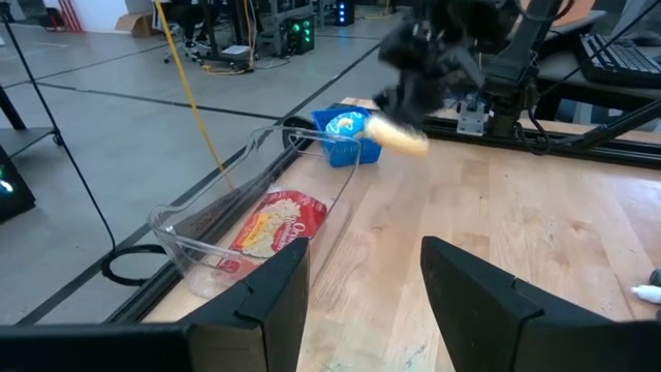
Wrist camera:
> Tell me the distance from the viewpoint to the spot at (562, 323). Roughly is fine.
around 5 centimeters
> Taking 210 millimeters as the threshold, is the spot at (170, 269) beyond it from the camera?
yes
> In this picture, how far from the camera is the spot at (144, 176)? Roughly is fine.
around 216 centimeters
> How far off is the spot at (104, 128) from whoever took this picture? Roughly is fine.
around 279 centimeters
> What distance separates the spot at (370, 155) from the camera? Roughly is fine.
around 61 centimeters
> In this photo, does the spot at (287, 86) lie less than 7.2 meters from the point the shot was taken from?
yes
